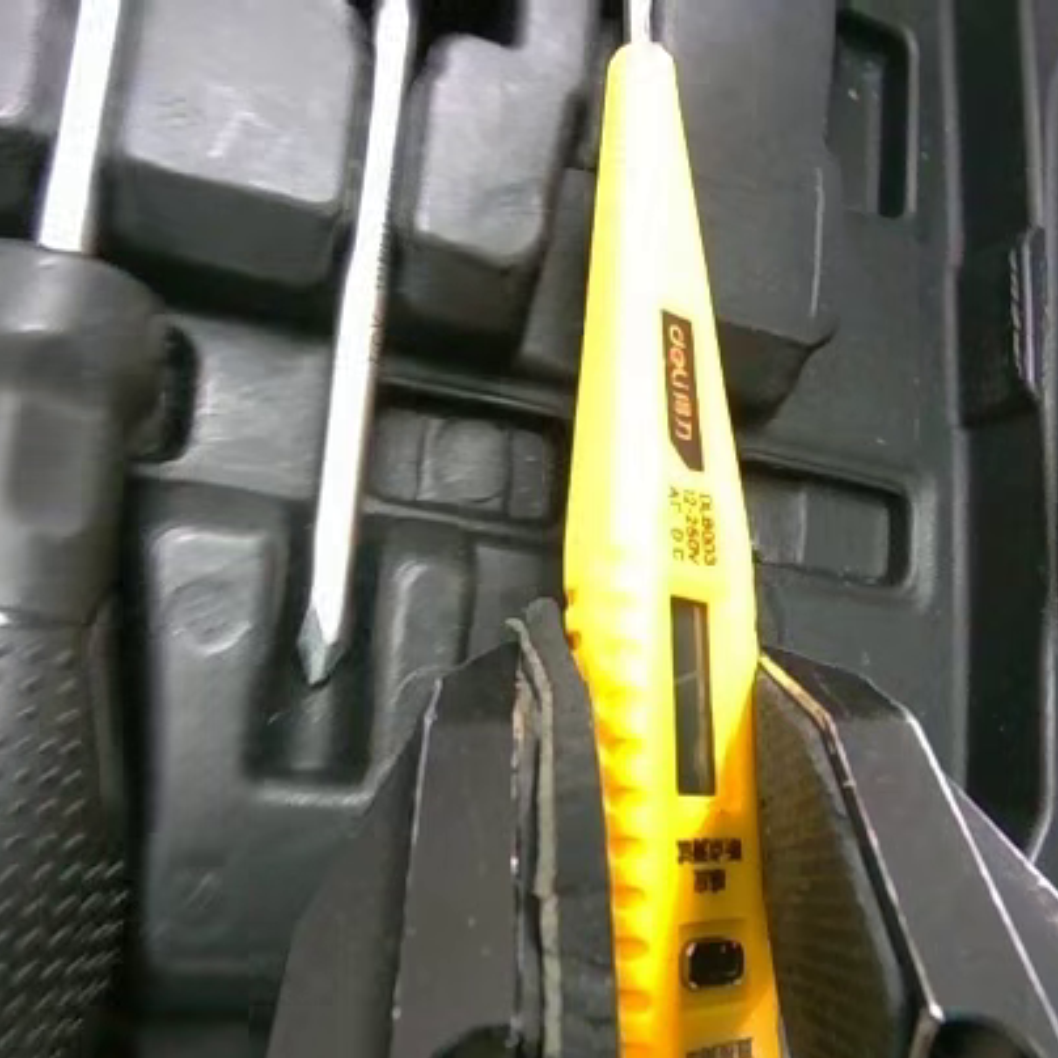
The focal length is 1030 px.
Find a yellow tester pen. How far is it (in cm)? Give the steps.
Location: (653, 525)
Edge pixels: (568, 636), (756, 624)
Apparent span = sqrt((756 - 568)^2 + (636 - 624)^2) = 188 px
Actual span: about 1.7 cm
Depth = focal length * actual span / apparent span = 1030 * 1.7 / 188 = 9.3 cm
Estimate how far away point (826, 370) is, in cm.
13.1
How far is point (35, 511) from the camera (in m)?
0.092
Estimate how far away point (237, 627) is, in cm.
9.8
